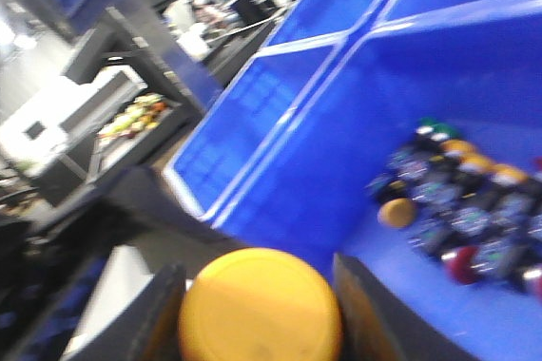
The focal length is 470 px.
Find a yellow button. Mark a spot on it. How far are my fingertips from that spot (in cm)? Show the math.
Where the fingertips would meet: pixel (263, 296), depth ≈ 11.7 cm
Yellow button: pixel (261, 334), depth ≈ 10.1 cm
Ahead = object depth - fingertip depth = 10.1 - 11.7 = -1.6 cm
Right of the fingertips ≈ -0.1 cm
Down from the fingertips ≈ 0.4 cm
Distance = √(ahead² + right² + down²) = √((-1.6)² + (-0.1)² + 0.4²) = 1.7 cm
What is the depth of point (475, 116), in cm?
55.3
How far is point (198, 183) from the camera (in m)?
1.00
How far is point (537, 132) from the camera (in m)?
0.48
